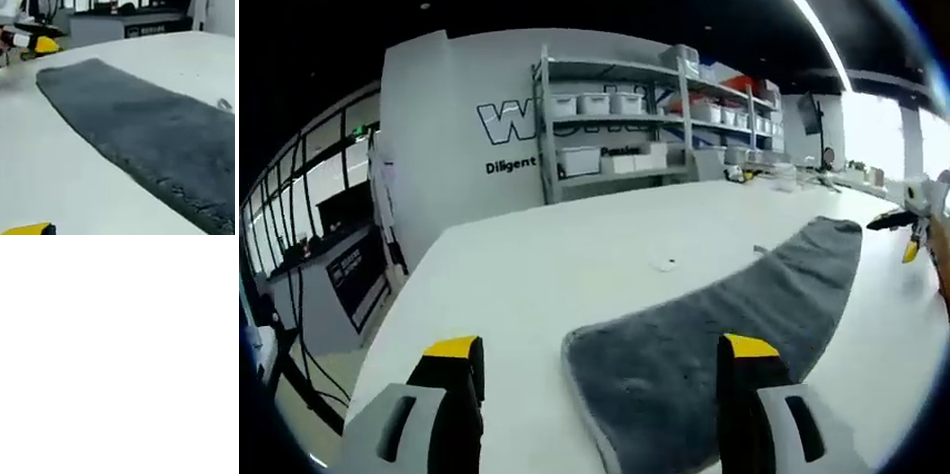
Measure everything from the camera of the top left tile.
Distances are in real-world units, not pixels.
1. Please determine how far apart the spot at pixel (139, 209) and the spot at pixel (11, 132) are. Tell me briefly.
Best guess: 23.7 cm.
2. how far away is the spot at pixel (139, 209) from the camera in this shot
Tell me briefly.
21.0 cm from the camera.
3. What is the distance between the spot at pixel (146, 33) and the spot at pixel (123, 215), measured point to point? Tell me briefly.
The distance is about 240.4 cm.
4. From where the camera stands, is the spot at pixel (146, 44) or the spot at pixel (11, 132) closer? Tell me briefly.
The spot at pixel (11, 132).
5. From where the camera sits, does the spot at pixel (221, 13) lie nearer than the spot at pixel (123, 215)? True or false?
False
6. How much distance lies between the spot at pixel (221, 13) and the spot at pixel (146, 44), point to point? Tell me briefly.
Somewhere around 216.1 cm.
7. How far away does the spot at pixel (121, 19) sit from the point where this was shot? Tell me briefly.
About 224.5 cm from the camera.
